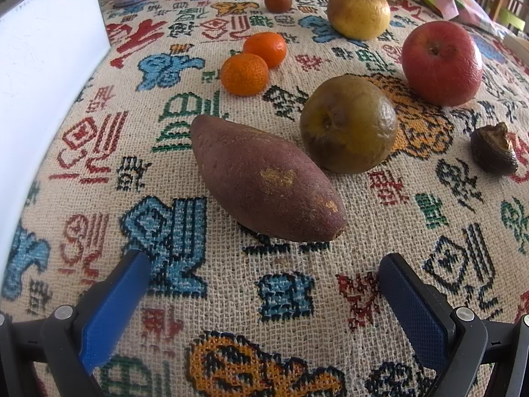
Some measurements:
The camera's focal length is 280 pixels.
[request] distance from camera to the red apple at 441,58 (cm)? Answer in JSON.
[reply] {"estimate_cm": 14.8}
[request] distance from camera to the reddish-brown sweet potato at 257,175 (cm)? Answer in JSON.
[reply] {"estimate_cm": 9.7}
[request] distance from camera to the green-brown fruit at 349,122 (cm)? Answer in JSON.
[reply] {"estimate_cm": 11.4}
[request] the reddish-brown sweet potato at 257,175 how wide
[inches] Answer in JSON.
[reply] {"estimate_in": 1.4}
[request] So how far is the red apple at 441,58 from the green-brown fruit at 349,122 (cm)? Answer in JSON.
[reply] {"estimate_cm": 10.8}
